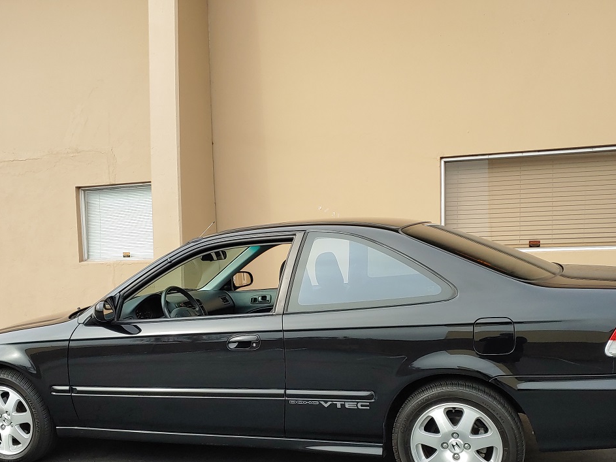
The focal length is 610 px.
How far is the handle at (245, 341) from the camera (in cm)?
303.4
